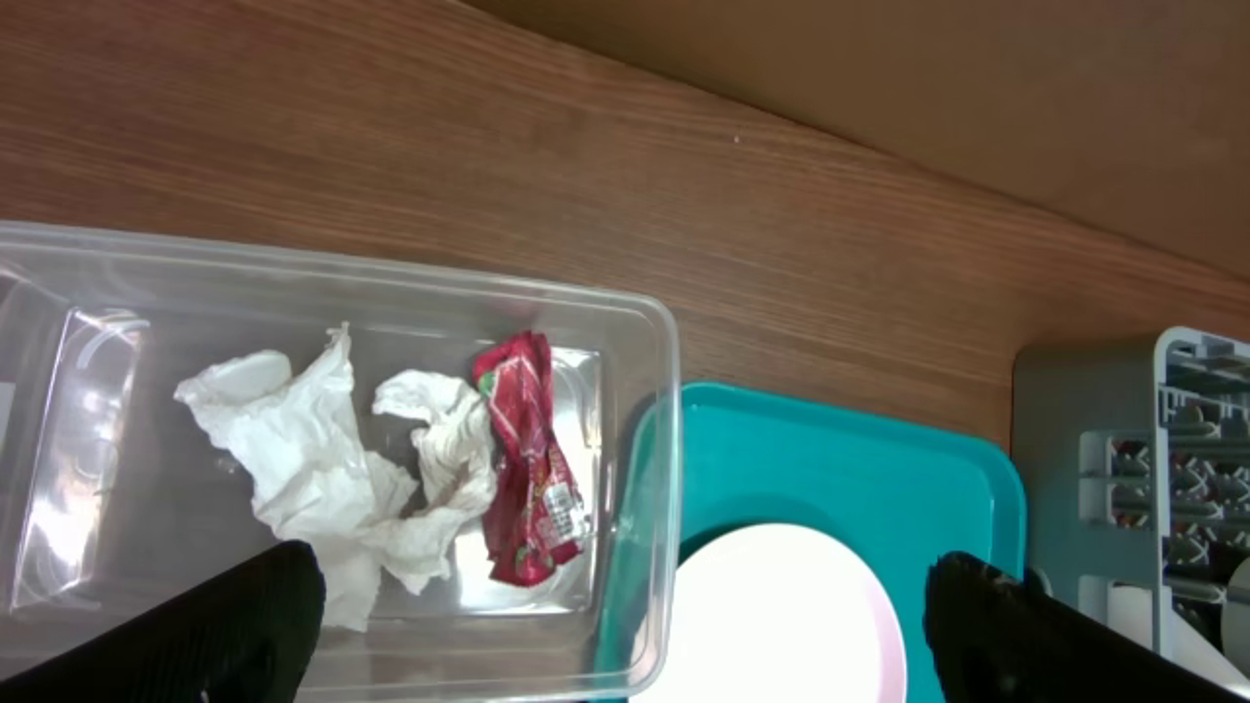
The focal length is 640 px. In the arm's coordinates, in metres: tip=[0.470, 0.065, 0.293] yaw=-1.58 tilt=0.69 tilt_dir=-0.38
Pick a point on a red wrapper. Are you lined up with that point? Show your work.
Red wrapper: pixel (536, 516)
Spot straight below the gripper: (489, 496)
Gap right in the picture ≈ 0.025 m
Gap up in the picture ≈ -0.011 m
Picture right, in the arm's axes = (cos(yaw), sin(yaw)) = (cos(-1.58), sin(-1.58)) = (-0.009, -1.000)
Picture up, in the arm's axes = (-sin(yaw), cos(yaw)) = (1.000, -0.009)
Move = gap right × picture right + gap up × picture up = 0.025 × (-0.009, -1.000) + (-0.011) × (1.000, -0.009) = (-0.011, -0.025) m
Goal = tip + move = (0.470, 0.065) + (-0.011, -0.025) = (0.459, 0.040) m
Distance to move = √((-0.011)² + (-0.025)²) = 0.027 m
Lined up (within 0.02 m)? 0.027 ≥ 0.02, so no
